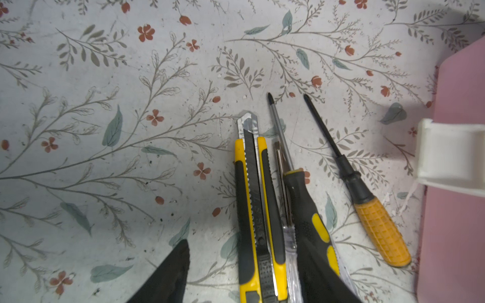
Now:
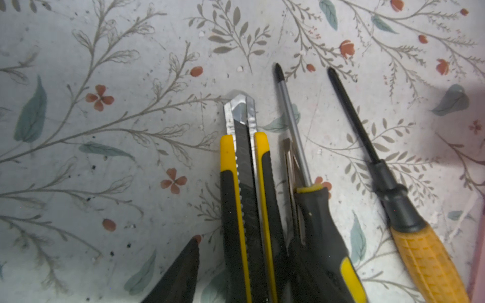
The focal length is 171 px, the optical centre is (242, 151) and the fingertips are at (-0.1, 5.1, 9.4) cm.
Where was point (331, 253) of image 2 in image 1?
[306, 211]
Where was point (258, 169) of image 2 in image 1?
[259, 161]
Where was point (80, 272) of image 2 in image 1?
[140, 232]
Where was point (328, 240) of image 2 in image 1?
[304, 203]
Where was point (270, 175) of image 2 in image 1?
[268, 164]
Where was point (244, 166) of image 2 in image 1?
[250, 158]
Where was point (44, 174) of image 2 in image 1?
[120, 166]
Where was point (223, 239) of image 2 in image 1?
[236, 210]
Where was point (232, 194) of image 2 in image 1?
[242, 176]
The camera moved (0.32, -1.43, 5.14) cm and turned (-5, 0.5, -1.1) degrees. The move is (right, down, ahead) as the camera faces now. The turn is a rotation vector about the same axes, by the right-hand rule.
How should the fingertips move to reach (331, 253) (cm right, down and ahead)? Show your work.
Same point in image 1: (306, 211)
Lens distortion: small
Without the rotation = (306, 211) rotated by (5, -0.5, 1.1) degrees = (302, 196)
Parallax in y = 196 - 253 = -57 px
Pixels from centre = 196 - 151 = 45 px
Depth = (focal length * move down - pixels from centre * move ahead) / parallax = (171 * (-1.43) - 45 * 5.14) / (-57) = (-244.53 - 231.3) / (-57) = -475.83 / (-57) = 8.3 cm
Right of the camera ≈ 4.4 cm
Down from the camera ≈ 4.7 cm
From the fingertips = (right, down, depth) - fingertips = (4.4, 4.7, 8.3) - (-0.1, 5.1, 9.4) = (4.5, -0.4, -1.1) cm
Would the fingertips close on that exact spot? maybe
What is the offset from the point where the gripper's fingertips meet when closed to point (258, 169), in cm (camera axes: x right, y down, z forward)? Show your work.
Same point in image 1: (259, 161)
Lens distortion: small
Without the rotation = (259, 161) rotated by (5, -0.5, 1.1) degrees = (257, 146)
Parallax in y = 146 - 169 = -23 px
Pixels from centre = 146 - 151 = -5 px
Depth = (focal length * move down - pixels from centre * move ahead) / parallax = (171 * (-1.43) - (-5) * 5.14) / (-23) = (-244.53 - (-25.7)) / (-23) = -218.83 / (-23) = 9.5 cm
Right of the camera = (x - centre x) * depth / focal length = (258 - 242) * 9.5 / 171 = 0.9 cm
Down from the camera = (y - centre y) * depth / focal length = (169 - 151) * 9.5 / 171 = 1.0 cm
From the fingertips = (right, down, depth) - fingertips = (0.9, 1.0, 9.5) - (-0.1, 5.1, 9.4) = (1.0, -4.1, 0.1) cm
Would the fingertips close on that exact spot? no
